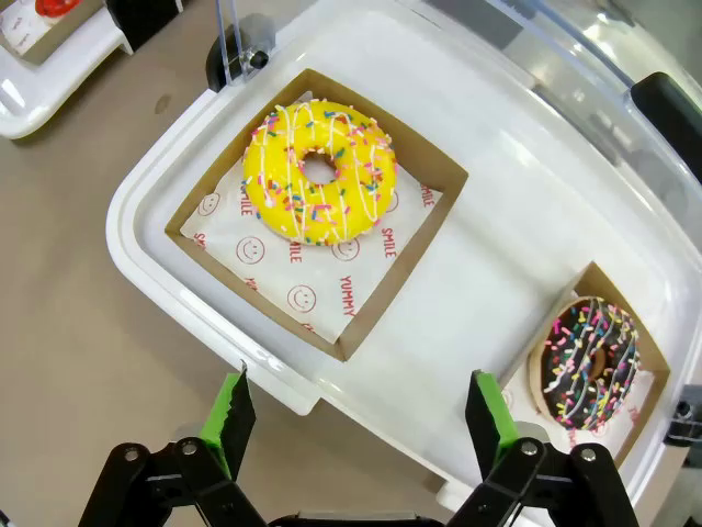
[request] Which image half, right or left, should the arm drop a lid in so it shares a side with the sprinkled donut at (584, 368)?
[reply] Right
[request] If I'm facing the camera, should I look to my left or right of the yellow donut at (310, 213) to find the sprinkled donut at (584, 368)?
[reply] Left
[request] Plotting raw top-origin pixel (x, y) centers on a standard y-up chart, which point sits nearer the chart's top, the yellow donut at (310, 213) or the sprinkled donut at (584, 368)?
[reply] The sprinkled donut
